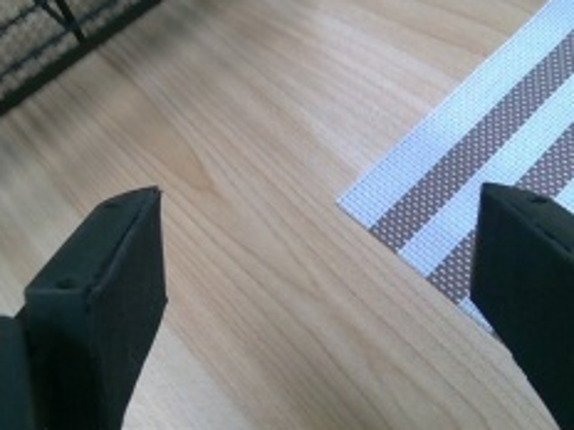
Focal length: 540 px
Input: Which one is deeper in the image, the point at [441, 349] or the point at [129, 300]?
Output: point at [441, 349]
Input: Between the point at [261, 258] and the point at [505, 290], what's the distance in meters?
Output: 0.089
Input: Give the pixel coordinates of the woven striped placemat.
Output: [545, 122]
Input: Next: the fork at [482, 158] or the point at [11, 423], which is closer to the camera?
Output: not in frame
